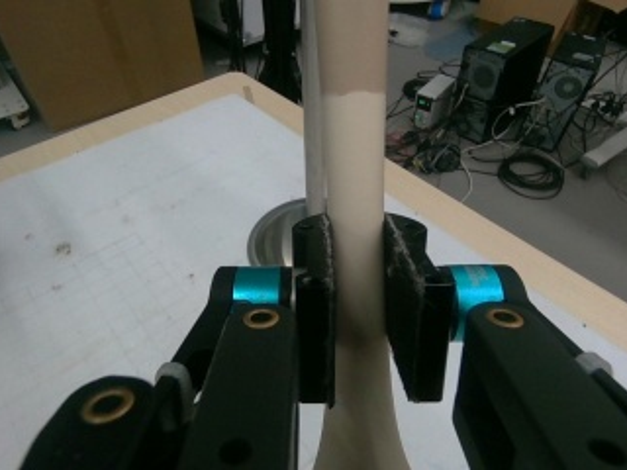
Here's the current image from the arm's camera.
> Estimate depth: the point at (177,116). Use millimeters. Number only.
661
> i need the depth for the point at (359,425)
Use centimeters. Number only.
11.3
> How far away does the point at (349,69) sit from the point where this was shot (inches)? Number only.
3.4
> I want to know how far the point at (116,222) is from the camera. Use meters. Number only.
0.497
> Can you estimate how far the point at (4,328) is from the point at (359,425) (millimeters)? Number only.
419
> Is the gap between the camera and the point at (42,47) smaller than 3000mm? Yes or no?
yes
